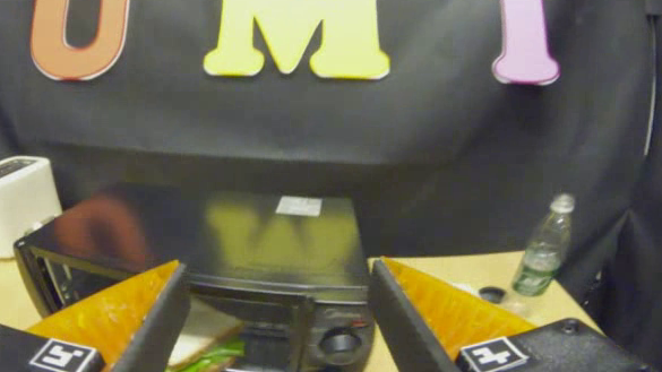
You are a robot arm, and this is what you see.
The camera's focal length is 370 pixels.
How much extra depth does the surface at x=351, y=209 have over the sandwich at x=198, y=356? In centimetres, please. Just the number.
13.6
How much extra depth does the surface at x=33, y=33 have over the open oven at x=226, y=266? In centimetres, please. Just the number.
24.6
How much extra depth does the surface at x=135, y=195 have over the surface at x=327, y=261? In centimetres, please. Just the number.
9.6
How much extra depth does the surface at x=42, y=204 have over the surface at x=104, y=251? In centimetres, please. Just the number.
26.8
What's the z-distance of the surface at x=283, y=223 from the camera? In centimetres, please. Just the number.
38.7
Give me the direct distance from the sandwich at x=198, y=356 to the open oven at x=226, y=266. In centimetres, please. Just the number.
12.4
